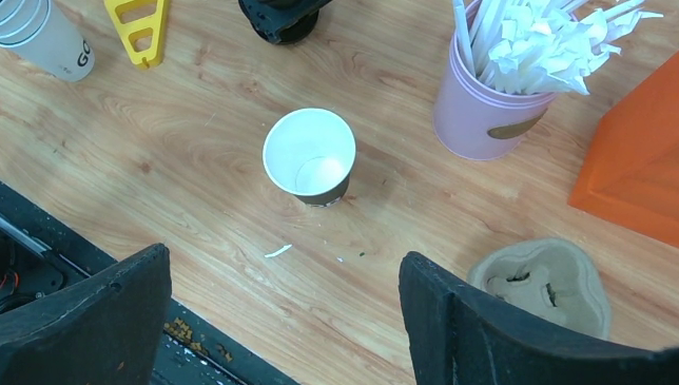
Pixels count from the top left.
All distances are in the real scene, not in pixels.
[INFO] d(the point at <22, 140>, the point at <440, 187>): 561 mm
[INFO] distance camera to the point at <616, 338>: 470 mm
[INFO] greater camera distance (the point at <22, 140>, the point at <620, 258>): The point at <22, 140>
